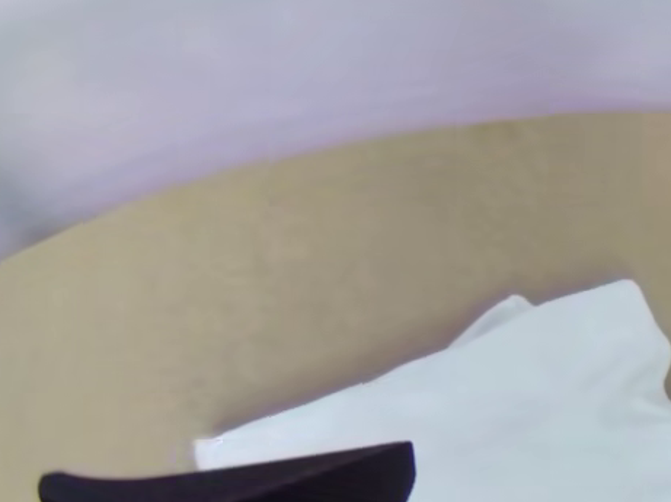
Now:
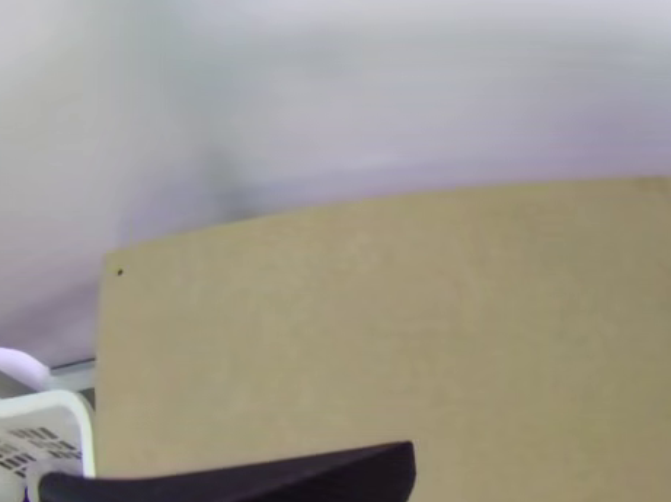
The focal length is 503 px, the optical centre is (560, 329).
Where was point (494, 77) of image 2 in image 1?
[283, 16]
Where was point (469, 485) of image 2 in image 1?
out of view
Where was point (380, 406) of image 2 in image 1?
hidden
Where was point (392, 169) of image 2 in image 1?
[183, 148]
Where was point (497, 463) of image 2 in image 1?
out of view
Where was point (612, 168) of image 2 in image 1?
[461, 111]
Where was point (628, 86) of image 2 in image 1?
[469, 8]
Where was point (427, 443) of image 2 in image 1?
out of view
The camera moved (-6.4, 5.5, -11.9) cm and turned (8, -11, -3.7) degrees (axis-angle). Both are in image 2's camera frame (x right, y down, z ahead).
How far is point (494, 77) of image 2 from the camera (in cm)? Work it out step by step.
Match in image 1: (283, 16)
Lens distortion: too large to triangulate
Estimated depth ≈ 45.6 cm
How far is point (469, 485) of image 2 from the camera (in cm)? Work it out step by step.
Match in image 1: out of view, so can't triangulate
Estimated depth ≈ 37.4 cm
